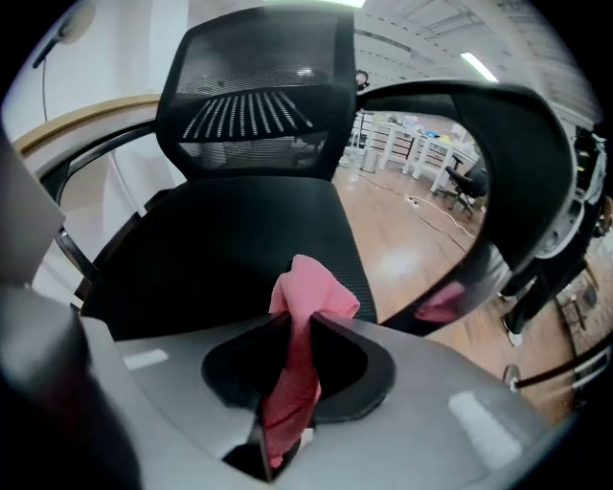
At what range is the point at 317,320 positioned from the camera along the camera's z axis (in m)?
0.093

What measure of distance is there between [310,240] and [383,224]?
3.374ft

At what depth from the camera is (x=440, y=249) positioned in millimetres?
876

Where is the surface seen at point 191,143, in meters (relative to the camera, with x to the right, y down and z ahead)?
(-0.288, -0.251, 0.266)

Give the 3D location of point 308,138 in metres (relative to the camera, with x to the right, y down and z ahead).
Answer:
(0.008, -0.227, 0.276)

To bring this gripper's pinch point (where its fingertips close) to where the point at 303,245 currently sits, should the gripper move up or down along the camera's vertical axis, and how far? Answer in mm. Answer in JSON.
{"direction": "up", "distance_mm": 49}

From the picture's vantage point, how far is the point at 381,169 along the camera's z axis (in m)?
2.102

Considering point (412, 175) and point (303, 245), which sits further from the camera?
point (412, 175)

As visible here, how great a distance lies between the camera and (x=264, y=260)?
0.625 ft

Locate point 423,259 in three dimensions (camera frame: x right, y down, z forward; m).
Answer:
(0.789, 0.116, 0.804)

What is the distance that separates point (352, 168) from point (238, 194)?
6.856 feet

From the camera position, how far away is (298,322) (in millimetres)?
99

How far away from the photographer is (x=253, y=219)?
0.807ft

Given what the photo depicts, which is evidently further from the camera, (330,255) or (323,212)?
(323,212)

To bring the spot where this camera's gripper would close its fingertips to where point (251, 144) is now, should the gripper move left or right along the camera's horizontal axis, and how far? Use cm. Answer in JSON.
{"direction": "left", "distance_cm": 12.2}

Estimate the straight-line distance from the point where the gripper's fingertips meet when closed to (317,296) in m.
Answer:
0.020

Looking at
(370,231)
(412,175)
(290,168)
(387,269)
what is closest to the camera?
(290,168)

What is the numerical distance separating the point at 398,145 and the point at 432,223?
2.343 m

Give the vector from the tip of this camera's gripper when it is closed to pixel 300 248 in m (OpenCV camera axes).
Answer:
(0.000, -0.045, 0.100)

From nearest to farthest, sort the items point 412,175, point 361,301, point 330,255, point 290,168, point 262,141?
point 361,301
point 330,255
point 262,141
point 290,168
point 412,175

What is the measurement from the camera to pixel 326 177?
36.4 centimetres

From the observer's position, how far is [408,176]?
2.058 m

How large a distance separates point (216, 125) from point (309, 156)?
0.237 meters

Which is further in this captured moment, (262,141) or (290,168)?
(290,168)

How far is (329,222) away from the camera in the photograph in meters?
0.246

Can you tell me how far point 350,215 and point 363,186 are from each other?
27.00 inches

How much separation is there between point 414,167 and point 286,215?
10.713ft
